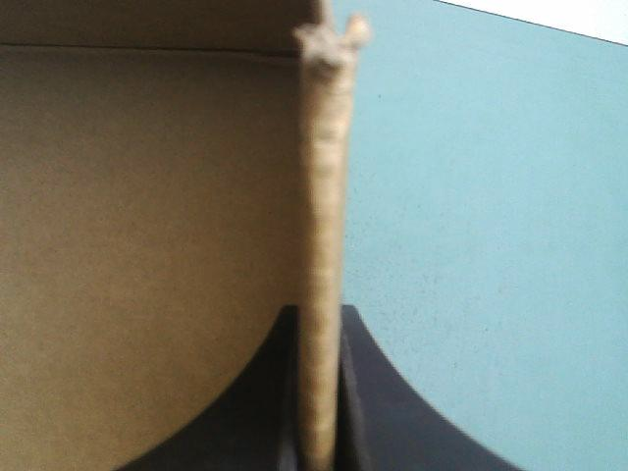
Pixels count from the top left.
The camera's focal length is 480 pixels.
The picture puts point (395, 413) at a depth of 7.4 cm.
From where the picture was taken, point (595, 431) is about 41.3 cm away.
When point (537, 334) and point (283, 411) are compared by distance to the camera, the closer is point (283, 411).
